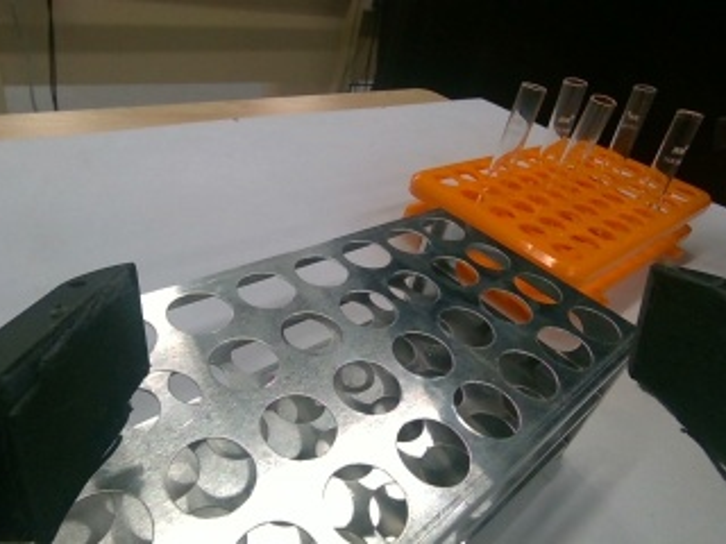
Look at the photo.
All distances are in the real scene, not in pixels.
Operator: Point (516,216) from point (543,377), distance?
Robot: around 0.170m
Operator: Tell me the distance between point (191,298) and point (198,517).
Robot: around 0.067m
Operator: What's the distance to point (543,377) from the camera position?
Robot: around 0.153m
Operator: Which one is deeper in the image, point (23,173) or point (191,298)?
Robot: point (23,173)
